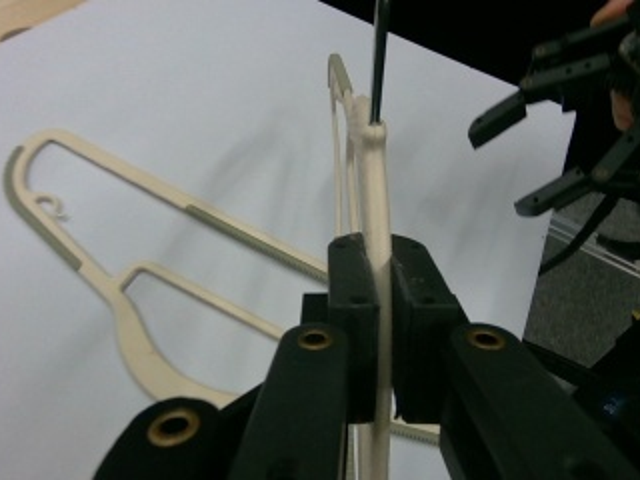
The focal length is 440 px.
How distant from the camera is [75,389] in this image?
246mm

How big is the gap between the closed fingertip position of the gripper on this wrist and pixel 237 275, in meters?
0.202

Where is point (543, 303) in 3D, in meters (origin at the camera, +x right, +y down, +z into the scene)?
(0.611, 0.172, 1.158)

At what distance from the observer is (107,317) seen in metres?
0.271

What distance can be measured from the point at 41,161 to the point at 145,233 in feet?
0.336

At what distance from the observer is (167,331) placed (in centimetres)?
27.2

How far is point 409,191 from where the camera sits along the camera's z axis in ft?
1.223

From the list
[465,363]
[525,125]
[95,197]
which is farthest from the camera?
[525,125]

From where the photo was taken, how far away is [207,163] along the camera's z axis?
353 mm

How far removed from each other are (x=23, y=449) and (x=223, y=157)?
0.231 metres

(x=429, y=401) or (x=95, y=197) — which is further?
(x=95, y=197)

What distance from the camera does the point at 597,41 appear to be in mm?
252

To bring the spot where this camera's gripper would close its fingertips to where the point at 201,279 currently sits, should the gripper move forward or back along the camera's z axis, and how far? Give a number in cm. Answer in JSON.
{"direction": "forward", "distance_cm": 18.2}

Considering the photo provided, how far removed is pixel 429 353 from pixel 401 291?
0.013m

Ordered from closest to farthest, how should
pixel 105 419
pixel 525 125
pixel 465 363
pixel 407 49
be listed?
pixel 465 363 → pixel 105 419 → pixel 525 125 → pixel 407 49

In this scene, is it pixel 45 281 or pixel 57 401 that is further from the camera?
pixel 45 281

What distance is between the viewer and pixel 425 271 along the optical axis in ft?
0.294

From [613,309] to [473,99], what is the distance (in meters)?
1.038

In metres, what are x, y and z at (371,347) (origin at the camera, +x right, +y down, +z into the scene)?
(0.009, 0.020, 0.079)

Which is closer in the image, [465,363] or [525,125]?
[465,363]

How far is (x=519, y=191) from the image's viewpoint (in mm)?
396

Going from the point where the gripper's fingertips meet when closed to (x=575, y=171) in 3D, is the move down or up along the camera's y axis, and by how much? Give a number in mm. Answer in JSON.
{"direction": "up", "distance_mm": 47}

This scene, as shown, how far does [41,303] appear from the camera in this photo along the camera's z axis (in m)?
0.269

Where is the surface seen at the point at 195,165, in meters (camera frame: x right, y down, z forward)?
(-0.099, -0.060, 0.350)

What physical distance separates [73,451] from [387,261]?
22.1 cm

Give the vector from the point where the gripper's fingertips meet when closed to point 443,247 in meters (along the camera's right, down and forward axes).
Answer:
(0.084, -0.002, 0.232)

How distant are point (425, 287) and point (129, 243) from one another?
26.5 centimetres
